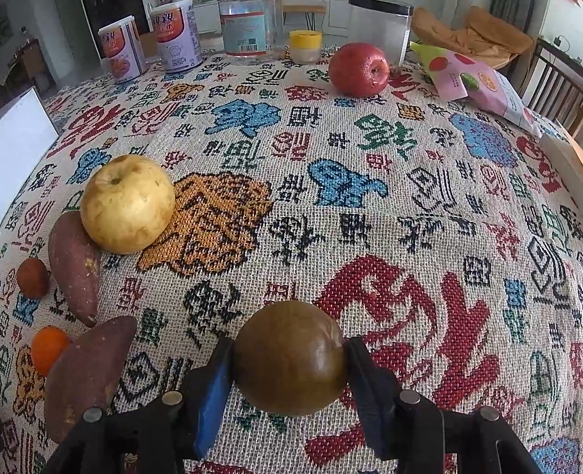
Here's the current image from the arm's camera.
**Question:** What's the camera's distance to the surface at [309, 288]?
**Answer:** 15.7 cm.

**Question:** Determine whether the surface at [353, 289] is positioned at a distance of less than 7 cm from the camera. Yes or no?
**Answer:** No.

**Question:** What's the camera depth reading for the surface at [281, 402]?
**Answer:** 8.8 cm.

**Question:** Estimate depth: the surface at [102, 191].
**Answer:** 13.5 cm.

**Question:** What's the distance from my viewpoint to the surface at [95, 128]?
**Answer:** 28.9 cm.

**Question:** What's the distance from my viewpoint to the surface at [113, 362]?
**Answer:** 11.2 cm.

